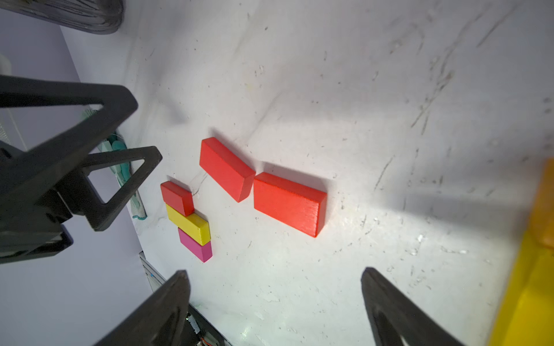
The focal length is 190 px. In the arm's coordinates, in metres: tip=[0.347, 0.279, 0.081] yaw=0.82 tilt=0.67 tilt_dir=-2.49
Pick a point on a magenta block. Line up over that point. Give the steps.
Magenta block: at (202, 251)
Going straight down, the gripper lands at: (323, 224)
Error right in the image ≈ -0.163 m
Error up in the image ≈ -0.111 m
Image right, in the arm's axes = (cos(yaw), sin(yaw)) = (cos(0.82), sin(0.82)) = (0.682, 0.731)
Image up, in the arm's axes = (-sin(yaw), cos(yaw)) = (-0.731, 0.682)
Move = error right * image right + error up * image up = -0.163 * (0.682, 0.731) + (-0.111) * (-0.731, 0.682) = (-0.030, -0.195) m
Goal = tip + move = (0.347, 0.279) + (-0.030, -0.195) = (0.317, 0.084) m
Length of the move = sqrt((-0.030)^2 + (-0.195)^2) = 0.197 m
Already lined up (within 0.02 m)? 0.197 >= 0.02, so no
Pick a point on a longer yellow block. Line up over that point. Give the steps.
Longer yellow block: at (195, 226)
Going straight down, the gripper lands at: (323, 224)
Error right in the image ≈ -0.169 m
Error up in the image ≈ -0.074 m
Image right, in the arm's axes = (cos(yaw), sin(yaw)) = (cos(0.82), sin(0.82)) = (0.682, 0.731)
Image up, in the arm's axes = (-sin(yaw), cos(yaw)) = (-0.731, 0.682)
Move = error right * image right + error up * image up = -0.169 * (0.682, 0.731) + (-0.074) * (-0.731, 0.682) = (-0.061, -0.174) m
Goal = tip + move = (0.347, 0.279) + (-0.061, -0.174) = (0.286, 0.105) m
Length of the move = sqrt((-0.061)^2 + (-0.174)^2) = 0.184 m
Already lined up (within 0.02 m)? 0.184 >= 0.02, so no
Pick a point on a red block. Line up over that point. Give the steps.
Red block: at (291, 202)
Going straight down, the gripper lands at: (323, 224)
Error right in the image ≈ -0.023 m
Error up in the image ≈ 0.011 m
Image right, in the arm's axes = (cos(yaw), sin(yaw)) = (cos(0.82), sin(0.82)) = (0.682, 0.731)
Image up, in the arm's axes = (-sin(yaw), cos(yaw)) = (-0.731, 0.682)
Move = error right * image right + error up * image up = -0.023 * (0.682, 0.731) + 0.011 * (-0.731, 0.682) = (-0.024, -0.009) m
Goal = tip + move = (0.347, 0.279) + (-0.024, -0.009) = (0.323, 0.270) m
Length of the move = sqrt((-0.024)^2 + (-0.009)^2) = 0.026 m
Already lined up (within 0.02 m)? 0.026 >= 0.02, so no
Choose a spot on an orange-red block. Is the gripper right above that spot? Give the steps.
Orange-red block: at (177, 197)
Going straight down, the gripper lands at: (323, 224)
Error right in the image ≈ -0.201 m
Error up in the image ≈ -0.044 m (as if seen from straight overhead; perspective puts the point's pixel above the landing spot)
Image right, in the arm's axes = (cos(yaw), sin(yaw)) = (cos(0.82), sin(0.82)) = (0.682, 0.731)
Image up, in the arm's axes = (-sin(yaw), cos(yaw)) = (-0.731, 0.682)
Move = error right * image right + error up * image up = -0.201 * (0.682, 0.731) + (-0.044) * (-0.731, 0.682) = (-0.105, -0.177) m
Goal = tip + move = (0.347, 0.279) + (-0.105, -0.177) = (0.242, 0.102) m
Length of the move = sqrt((-0.105)^2 + (-0.177)^2) = 0.206 m
Lined up (within 0.02 m)? 0.206 >= 0.02, so no
